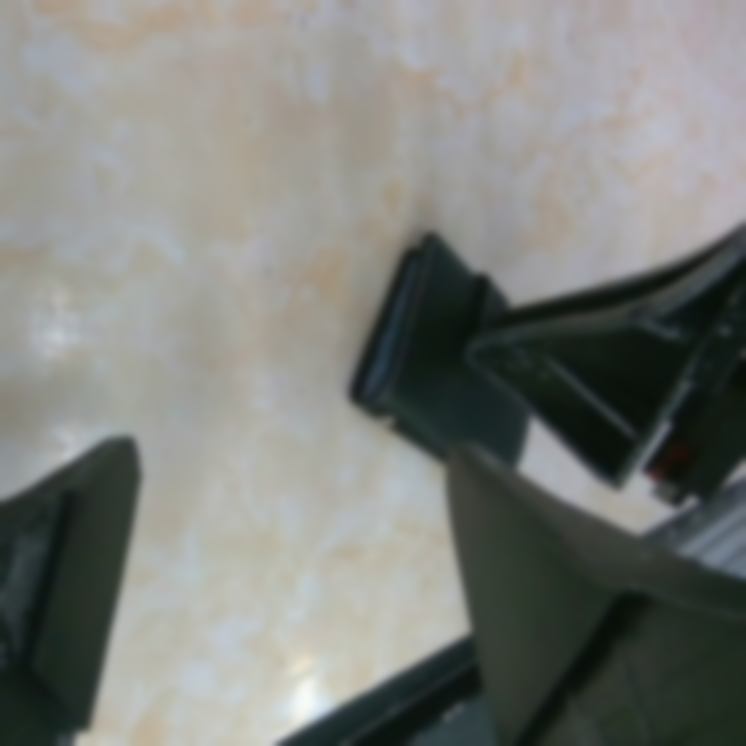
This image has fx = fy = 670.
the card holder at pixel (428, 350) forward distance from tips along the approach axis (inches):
3.9
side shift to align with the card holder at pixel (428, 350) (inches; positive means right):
+2.2
